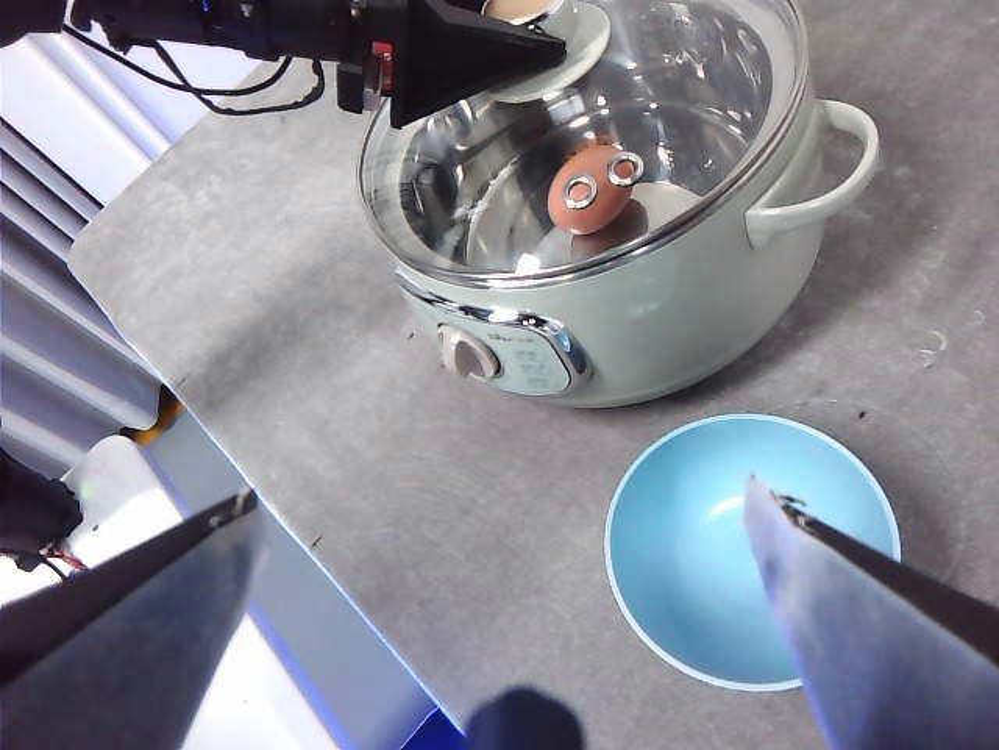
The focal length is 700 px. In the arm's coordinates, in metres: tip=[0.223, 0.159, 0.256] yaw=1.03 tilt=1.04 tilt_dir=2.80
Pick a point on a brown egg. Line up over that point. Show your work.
Brown egg: at (590, 186)
Going straight down, the gripper lands at: (675, 738)
Error right in the picture ≈ 0.009 m (as if seen from straight overhead; perspective puts the point's pixel left of the landing spot)
Error up in the picture ≈ 0.194 m
Picture right, in the arm's axes = (cos(yaw), sin(yaw)) = (cos(1.03), sin(1.03)) = (0.515, 0.857)
Picture up, in the arm's axes = (-sin(yaw), cos(yaw)) = (-0.857, 0.515)
Move = error right · picture right + error up · picture up = 0.009 · (0.515, 0.857) + 0.194 · (-0.857, 0.515) = (-0.162, 0.108) m
Target = tip + move = (0.223, 0.159) + (-0.162, 0.108) = (0.061, 0.267) m
Length of the move = √((-0.162)² + 0.108²) = 0.195 m
Lined up already (within 0.02 m)? 0.195 ≥ 0.02, so no
